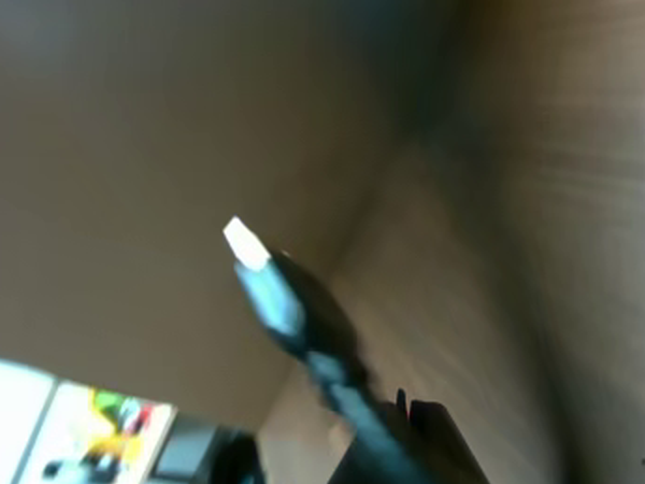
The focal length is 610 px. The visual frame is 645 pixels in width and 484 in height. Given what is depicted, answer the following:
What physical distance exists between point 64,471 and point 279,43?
2.100 meters

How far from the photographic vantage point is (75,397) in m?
2.416

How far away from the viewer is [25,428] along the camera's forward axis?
2.475 m

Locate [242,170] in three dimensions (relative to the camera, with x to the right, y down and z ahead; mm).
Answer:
(-105, -97, 838)

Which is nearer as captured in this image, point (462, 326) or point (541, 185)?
point (541, 185)

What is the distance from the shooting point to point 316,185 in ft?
2.826

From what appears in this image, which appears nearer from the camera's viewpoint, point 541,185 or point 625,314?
point 625,314

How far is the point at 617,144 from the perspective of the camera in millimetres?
448

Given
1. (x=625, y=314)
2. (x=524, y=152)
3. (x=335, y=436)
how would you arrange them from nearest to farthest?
(x=625, y=314), (x=524, y=152), (x=335, y=436)

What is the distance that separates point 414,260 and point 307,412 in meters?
0.270

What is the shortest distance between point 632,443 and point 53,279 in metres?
0.731

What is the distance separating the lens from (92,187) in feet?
2.687

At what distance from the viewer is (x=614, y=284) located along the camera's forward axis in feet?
1.342

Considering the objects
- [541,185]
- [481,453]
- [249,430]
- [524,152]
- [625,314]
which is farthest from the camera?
[249,430]

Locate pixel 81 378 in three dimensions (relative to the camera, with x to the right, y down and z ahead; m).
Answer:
(-0.324, 0.185, 0.893)

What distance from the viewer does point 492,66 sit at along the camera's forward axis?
676 mm

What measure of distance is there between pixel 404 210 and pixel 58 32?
46.9 cm

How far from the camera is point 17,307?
0.853 meters

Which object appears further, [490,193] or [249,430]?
[249,430]

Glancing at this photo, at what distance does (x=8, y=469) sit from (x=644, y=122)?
8.781 ft

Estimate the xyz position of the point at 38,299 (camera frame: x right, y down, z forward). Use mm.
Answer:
(-364, 73, 853)

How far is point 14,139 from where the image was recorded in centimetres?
79.3

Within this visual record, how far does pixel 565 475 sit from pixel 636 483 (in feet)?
0.189
